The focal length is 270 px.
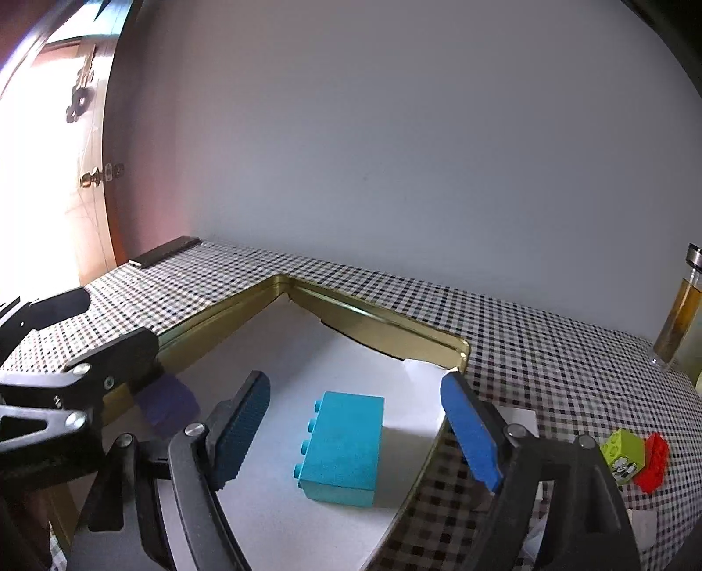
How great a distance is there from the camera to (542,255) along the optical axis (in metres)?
0.346

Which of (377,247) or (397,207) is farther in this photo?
(377,247)

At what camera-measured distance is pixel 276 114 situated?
387 millimetres

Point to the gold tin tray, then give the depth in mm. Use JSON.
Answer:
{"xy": [381, 318], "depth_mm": 239}

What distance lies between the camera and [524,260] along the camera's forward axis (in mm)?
361

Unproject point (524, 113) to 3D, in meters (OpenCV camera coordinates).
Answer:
(0.250, -0.277, 0.262)

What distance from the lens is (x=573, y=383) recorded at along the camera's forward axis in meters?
0.214

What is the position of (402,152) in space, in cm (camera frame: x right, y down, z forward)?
(7.4, -22.6, 35.9)

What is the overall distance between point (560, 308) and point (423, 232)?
27.8cm

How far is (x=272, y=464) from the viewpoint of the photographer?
13.8 cm

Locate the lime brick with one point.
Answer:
[622, 450]

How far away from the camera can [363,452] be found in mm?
117

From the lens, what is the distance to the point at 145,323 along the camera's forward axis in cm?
25.1

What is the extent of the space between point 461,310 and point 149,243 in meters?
0.874

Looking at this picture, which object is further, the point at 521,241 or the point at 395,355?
the point at 521,241

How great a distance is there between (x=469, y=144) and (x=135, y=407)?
48.7 centimetres

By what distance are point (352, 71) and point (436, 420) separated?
481 mm

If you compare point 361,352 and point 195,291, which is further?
point 195,291

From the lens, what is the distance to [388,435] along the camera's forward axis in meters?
0.163
